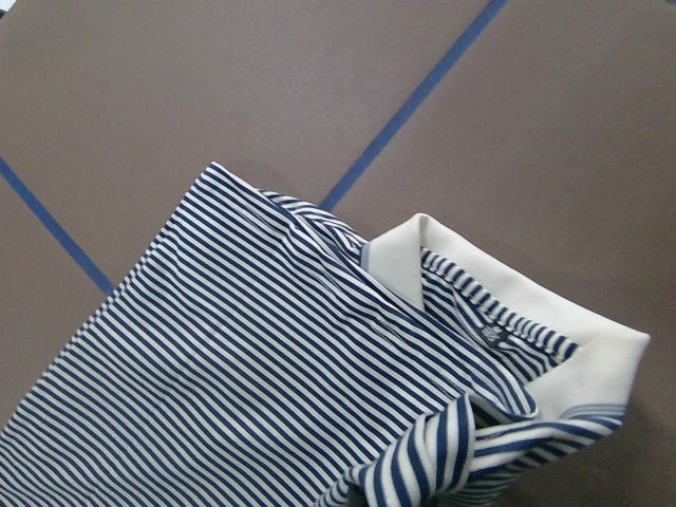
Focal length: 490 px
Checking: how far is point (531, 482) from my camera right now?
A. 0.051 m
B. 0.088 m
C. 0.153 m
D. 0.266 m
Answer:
D.
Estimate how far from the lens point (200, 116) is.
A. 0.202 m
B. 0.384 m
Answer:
B.
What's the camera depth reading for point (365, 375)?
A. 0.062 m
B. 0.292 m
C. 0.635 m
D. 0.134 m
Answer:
B.
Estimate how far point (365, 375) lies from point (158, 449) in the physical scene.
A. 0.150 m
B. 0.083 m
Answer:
A.
